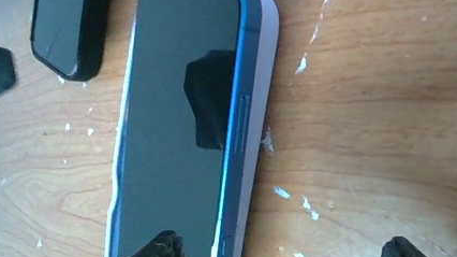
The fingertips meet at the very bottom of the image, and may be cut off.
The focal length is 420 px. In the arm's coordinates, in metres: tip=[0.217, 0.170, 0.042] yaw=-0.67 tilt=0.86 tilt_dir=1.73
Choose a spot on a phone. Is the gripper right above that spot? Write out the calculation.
Phone: pixel (206, 33)
Spot straight below the gripper: (363, 223)
Gap right in the image ≈ -0.042 m
Gap up in the image ≈ 0.059 m
Image right, in the arm's axes = (cos(yaw), sin(yaw)) = (cos(-0.67), sin(-0.67)) = (0.784, -0.621)
Image up, in the arm's axes = (-sin(yaw), cos(yaw)) = (0.621, 0.784)
Move = gap right × image right + gap up × image up = -0.042 × (0.784, -0.621) + 0.059 × (0.621, 0.784) = (0.004, 0.072) m
New position = tip + move = (0.217, 0.170) + (0.004, 0.072) = (0.221, 0.242) m
Length of the move = √(0.004² + 0.072²) = 0.072 m
Lined up (within 0.02 m)? 0.072 ≥ 0.02, so no
